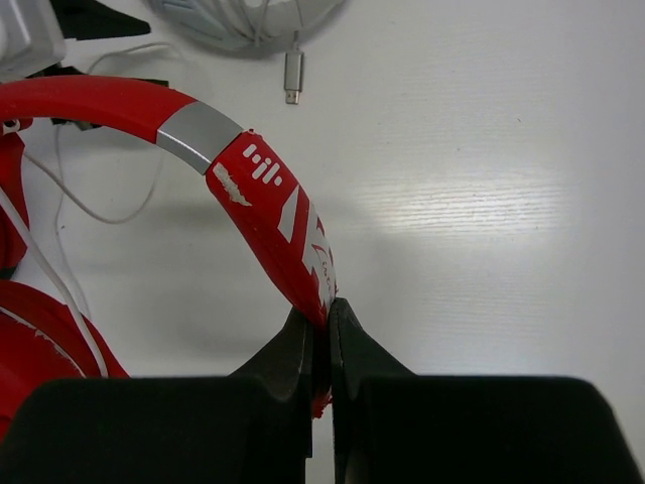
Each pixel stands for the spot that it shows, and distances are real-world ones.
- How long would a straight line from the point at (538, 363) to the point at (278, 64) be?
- 374 mm
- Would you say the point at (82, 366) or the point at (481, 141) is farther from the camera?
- the point at (481, 141)
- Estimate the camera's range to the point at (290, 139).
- 389 mm
